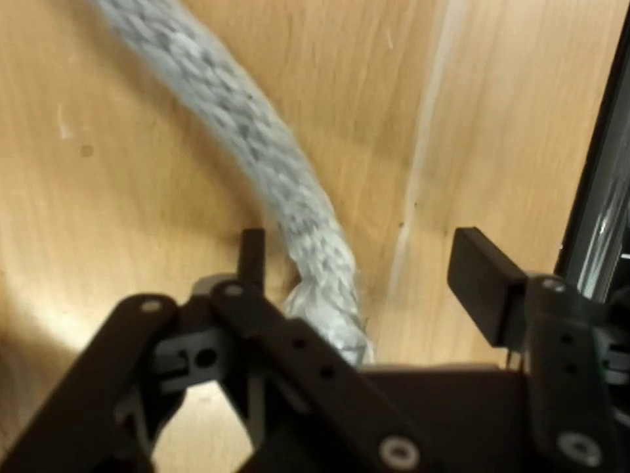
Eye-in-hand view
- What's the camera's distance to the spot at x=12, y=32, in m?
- It's about 0.124 meters away.
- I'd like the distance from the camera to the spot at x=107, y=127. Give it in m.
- It's roughly 0.137 meters from the lens.
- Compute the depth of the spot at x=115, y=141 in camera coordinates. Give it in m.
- The spot at x=115, y=141 sits about 0.138 meters away.
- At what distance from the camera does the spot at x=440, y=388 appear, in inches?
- Depth: 3.7 inches.
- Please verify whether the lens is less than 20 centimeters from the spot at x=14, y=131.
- yes
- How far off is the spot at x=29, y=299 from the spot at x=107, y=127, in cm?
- About 5.7 centimeters.
